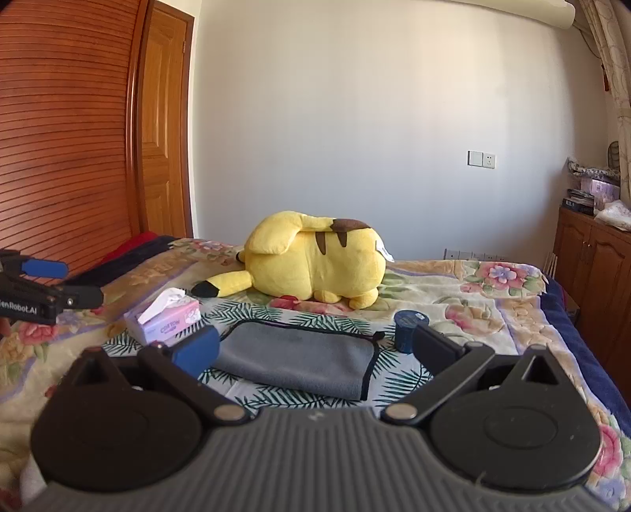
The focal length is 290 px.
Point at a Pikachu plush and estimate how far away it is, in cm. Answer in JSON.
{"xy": [303, 256], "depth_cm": 73.0}
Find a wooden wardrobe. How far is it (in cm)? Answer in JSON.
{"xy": [75, 192], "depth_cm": 64.9}
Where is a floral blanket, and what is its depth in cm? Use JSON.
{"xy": [489, 303], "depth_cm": 69.8}
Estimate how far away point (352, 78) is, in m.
1.408
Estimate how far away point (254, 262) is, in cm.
73.9
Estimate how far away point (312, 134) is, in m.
1.581
